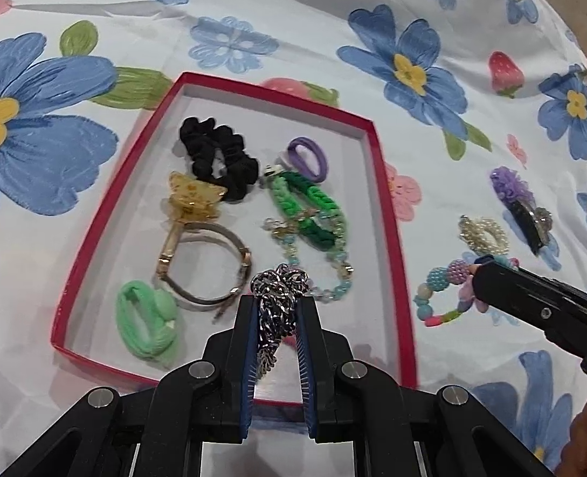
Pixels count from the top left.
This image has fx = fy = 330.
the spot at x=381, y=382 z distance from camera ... 76 millimetres
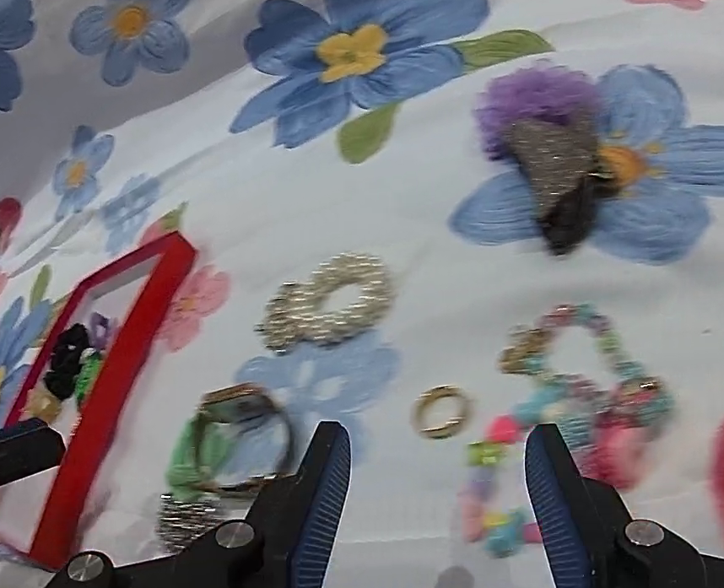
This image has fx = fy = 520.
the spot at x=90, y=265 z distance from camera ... 580 millimetres
